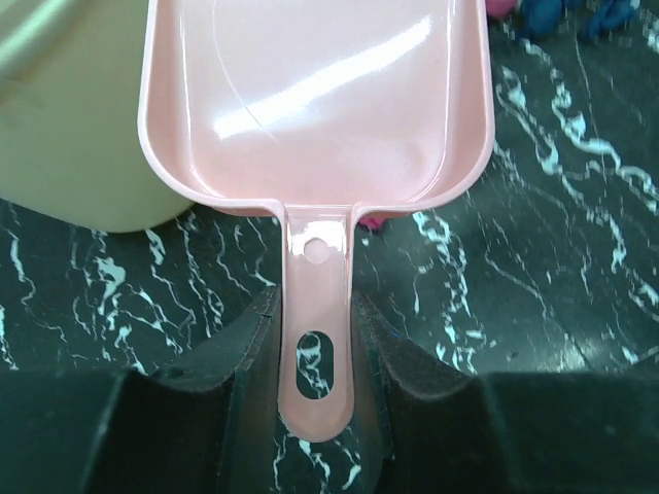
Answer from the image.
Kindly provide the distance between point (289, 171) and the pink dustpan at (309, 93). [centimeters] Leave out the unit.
3.6
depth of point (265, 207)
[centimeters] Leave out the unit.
14.6
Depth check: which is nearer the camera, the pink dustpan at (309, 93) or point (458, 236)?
pink dustpan at (309, 93)
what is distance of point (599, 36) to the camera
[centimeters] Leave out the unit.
40.2
